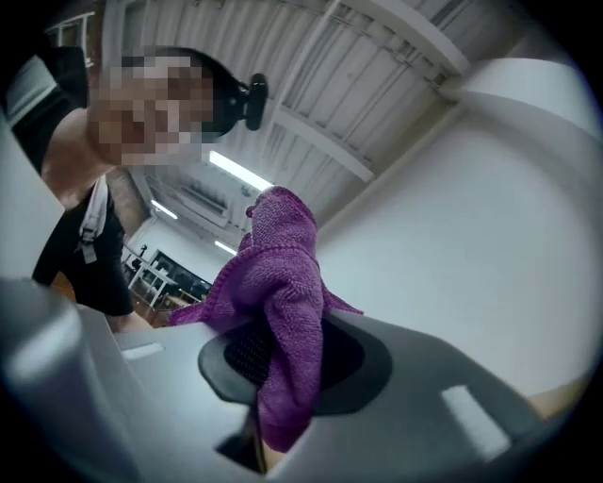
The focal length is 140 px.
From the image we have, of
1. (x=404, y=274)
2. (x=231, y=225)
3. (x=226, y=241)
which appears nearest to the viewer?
(x=404, y=274)

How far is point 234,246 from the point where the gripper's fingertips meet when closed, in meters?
4.958

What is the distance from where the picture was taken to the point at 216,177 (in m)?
2.568

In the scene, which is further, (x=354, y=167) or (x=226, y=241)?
(x=226, y=241)

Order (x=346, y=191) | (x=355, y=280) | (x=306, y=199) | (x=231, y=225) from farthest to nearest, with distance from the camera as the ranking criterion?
(x=231, y=225), (x=306, y=199), (x=346, y=191), (x=355, y=280)

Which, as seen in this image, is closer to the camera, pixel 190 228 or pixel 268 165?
pixel 268 165

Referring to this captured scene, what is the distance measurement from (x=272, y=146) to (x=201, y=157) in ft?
5.364

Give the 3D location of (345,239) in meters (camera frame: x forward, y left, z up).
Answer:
(1.684, -0.545, -0.012)

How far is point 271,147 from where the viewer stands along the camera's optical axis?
1.850 metres

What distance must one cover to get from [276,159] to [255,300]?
2.300 m

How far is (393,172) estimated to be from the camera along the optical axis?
4.210ft

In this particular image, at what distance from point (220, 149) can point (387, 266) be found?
289.4cm

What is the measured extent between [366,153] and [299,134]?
870mm

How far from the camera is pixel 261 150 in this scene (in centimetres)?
155.2

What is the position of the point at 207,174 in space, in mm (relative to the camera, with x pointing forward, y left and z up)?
(2567, 1952, 1333)

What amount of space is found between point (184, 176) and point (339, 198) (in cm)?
363.4

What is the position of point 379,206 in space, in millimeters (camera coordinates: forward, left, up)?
(1369, -827, 336)

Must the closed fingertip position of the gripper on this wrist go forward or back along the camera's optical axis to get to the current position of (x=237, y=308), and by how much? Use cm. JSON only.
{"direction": "back", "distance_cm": 3.0}

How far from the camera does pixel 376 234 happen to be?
123.6cm

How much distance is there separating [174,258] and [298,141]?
179.65 inches

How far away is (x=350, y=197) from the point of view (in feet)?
5.938

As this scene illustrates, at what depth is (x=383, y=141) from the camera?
135.9 centimetres

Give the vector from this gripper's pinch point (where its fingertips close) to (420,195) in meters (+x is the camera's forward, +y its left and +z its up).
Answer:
(0.815, -0.972, 0.393)

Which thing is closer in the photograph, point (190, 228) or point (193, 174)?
point (193, 174)

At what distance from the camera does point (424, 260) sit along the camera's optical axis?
709 mm

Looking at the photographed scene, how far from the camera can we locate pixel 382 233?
1167 millimetres

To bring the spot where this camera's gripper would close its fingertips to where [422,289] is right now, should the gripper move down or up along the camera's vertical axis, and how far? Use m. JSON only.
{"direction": "down", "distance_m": 0.237}
